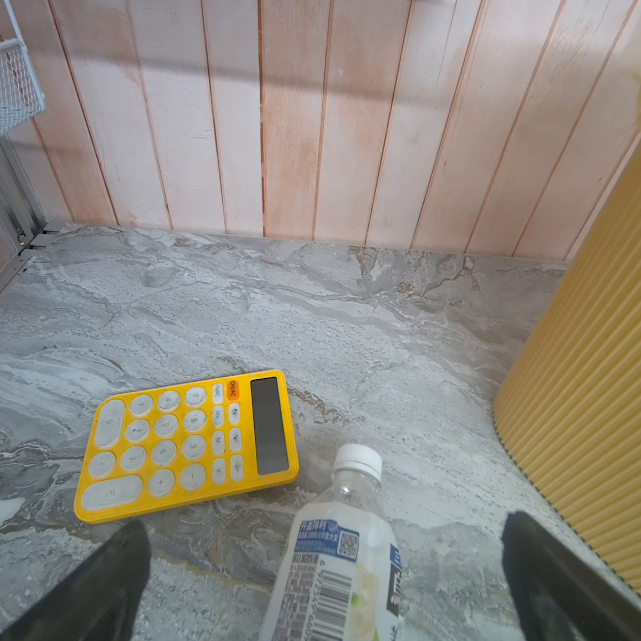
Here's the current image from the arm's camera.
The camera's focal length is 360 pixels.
<question>How far into the scene is the bottle, counting from the camera? Reply in plain English.</question>
<answer>Looking through the camera, the bottle is about 157 mm away.</answer>
<question>For alignment with the yellow calculator, is a left correction of the hand required?</question>
<answer>Yes.</answer>
<question>From the wrist cam's point of view, where is the bottle relative to the gripper's aim, horizontally and vertically? Reply in plain English.</question>
<answer>The gripper is lined up with the bottle once it moves 3 mm right and 82 mm down.</answer>
<question>how far ahead along the gripper direction is the yellow calculator
Reply in plain English.</question>
<answer>The gripper's remaining advance to be level with the yellow calculator is 122 mm.</answer>
